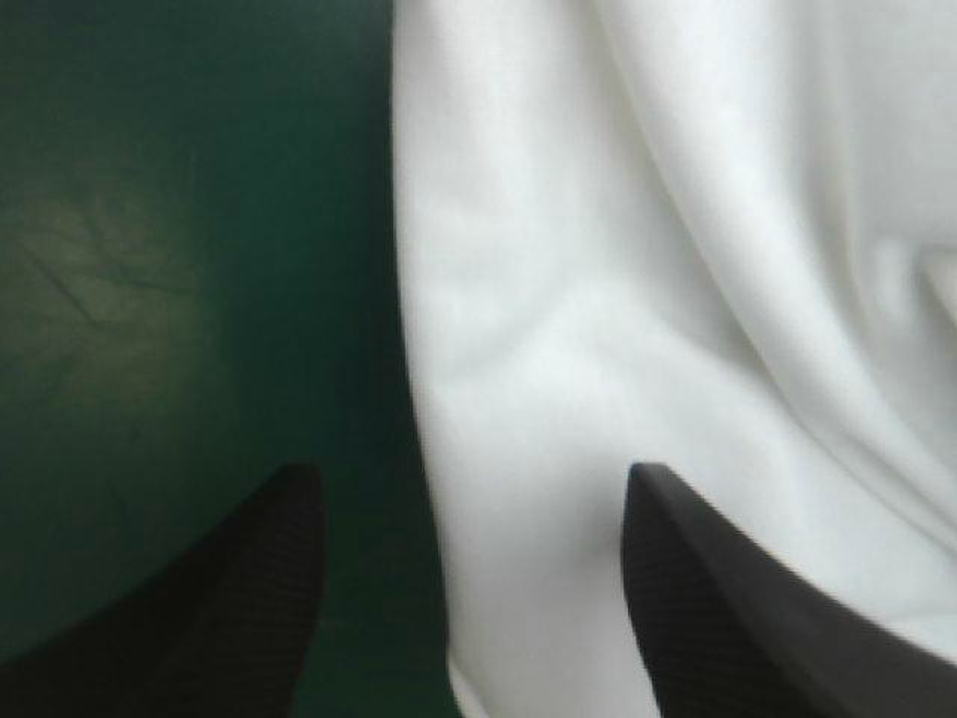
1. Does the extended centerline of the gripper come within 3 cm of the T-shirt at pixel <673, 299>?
nope
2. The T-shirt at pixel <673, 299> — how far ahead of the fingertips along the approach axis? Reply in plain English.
Approx. 3.4 cm.
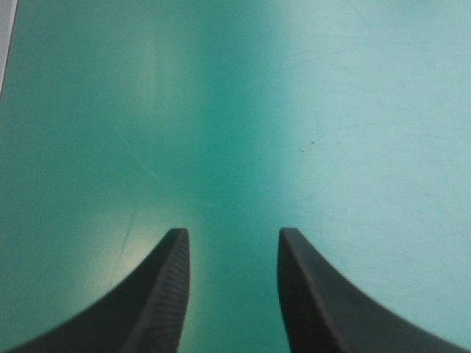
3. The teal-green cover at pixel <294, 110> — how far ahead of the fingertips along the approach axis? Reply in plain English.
Approx. 26.7 cm.
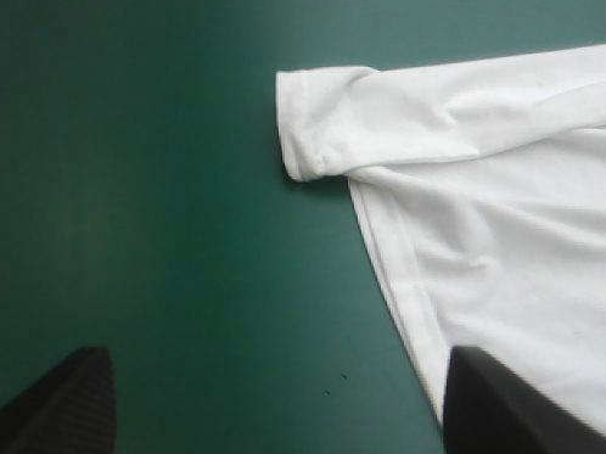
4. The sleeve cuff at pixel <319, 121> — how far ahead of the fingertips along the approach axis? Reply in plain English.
Approx. 32.4 cm.
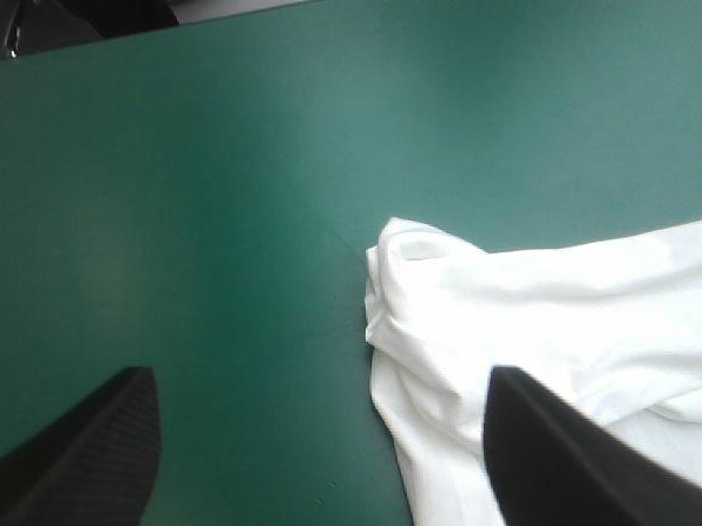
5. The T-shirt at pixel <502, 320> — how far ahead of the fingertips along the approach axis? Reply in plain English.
Approx. 26.9 cm.
